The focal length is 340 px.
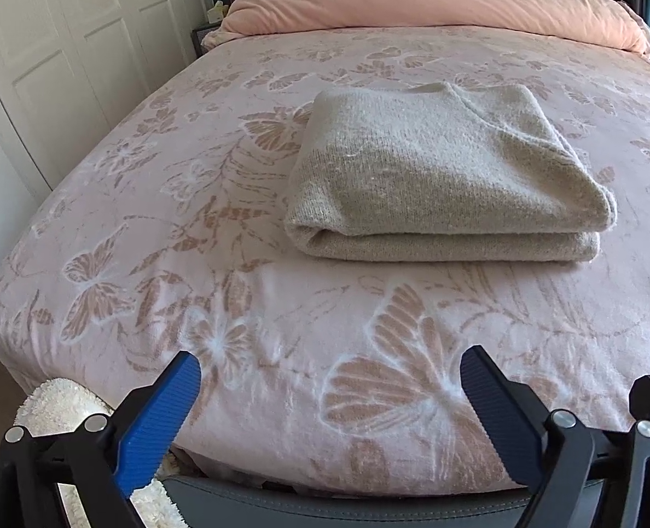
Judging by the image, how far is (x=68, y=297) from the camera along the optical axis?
0.869 ft

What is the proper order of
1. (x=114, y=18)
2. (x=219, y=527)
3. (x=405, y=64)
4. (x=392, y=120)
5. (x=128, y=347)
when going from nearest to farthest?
(x=219, y=527)
(x=128, y=347)
(x=392, y=120)
(x=405, y=64)
(x=114, y=18)

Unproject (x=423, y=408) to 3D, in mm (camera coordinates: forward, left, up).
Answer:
(183, -58, -87)

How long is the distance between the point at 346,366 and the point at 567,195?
198mm

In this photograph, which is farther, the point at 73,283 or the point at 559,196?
the point at 73,283

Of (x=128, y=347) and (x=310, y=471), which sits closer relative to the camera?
(x=310, y=471)

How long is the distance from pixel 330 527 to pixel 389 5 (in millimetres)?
1108

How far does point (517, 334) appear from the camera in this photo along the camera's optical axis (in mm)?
195

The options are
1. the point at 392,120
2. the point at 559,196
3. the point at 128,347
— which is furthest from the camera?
the point at 392,120

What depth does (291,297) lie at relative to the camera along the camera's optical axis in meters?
0.238

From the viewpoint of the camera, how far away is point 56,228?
344mm

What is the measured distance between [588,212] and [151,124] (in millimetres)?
622

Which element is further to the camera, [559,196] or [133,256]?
[133,256]

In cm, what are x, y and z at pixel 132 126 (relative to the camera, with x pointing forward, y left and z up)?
(51.7, 35.9, 25.4)

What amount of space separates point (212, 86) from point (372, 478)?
683 mm

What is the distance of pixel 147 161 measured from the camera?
408 millimetres

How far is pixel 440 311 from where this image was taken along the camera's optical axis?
21.6 centimetres

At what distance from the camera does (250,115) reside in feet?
1.490

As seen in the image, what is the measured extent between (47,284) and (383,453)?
0.368 meters

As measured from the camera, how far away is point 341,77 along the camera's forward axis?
1.717 feet

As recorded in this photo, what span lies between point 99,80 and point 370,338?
1458mm

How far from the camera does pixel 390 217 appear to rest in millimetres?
223

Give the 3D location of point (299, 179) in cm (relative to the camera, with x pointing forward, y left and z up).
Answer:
(24.3, 1.9, 6.2)
